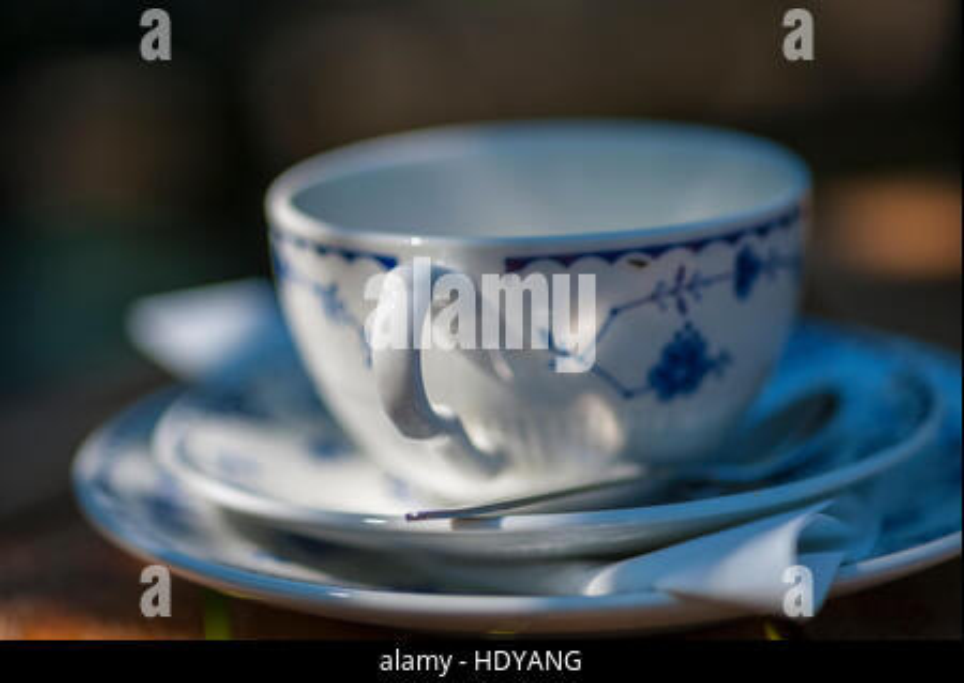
How far into the scene is the saucer at (367, 510), counting from the camera?
[A] 17.5 cm [B] 32.2 cm
Answer: B
How far into the scene is the stacked plate at (538, 553), counting from the camera?
[A] 15.2 cm [B] 52.3 cm [C] 28.2 cm
Answer: C
How far into the scene is the spot at pixel (388, 161), counting from the camera?
[A] 65.0 cm [B] 37.3 cm
Answer: B
How far into the scene is the spot at pixel (450, 215), counting from the camera?
[A] 38.6 cm [B] 27.0 cm
Answer: A
